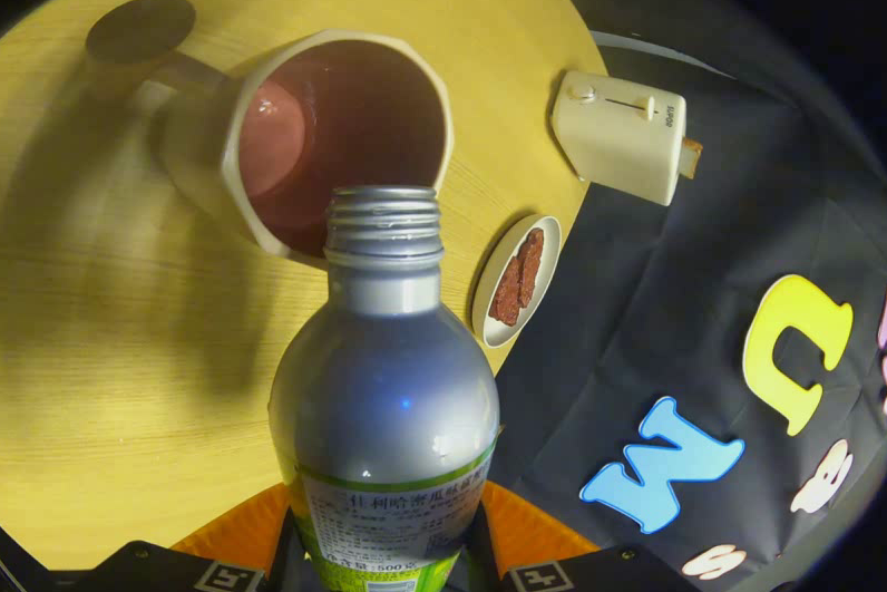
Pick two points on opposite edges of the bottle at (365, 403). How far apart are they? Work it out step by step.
Actual size ≈ 5.7 cm
Endpoints: (271, 424), (493, 375)
Size in the image = √((493 - 271)² + (424 - 375)²) = 227 px
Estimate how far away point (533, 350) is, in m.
0.705
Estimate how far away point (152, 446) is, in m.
0.217
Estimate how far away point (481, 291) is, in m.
0.397
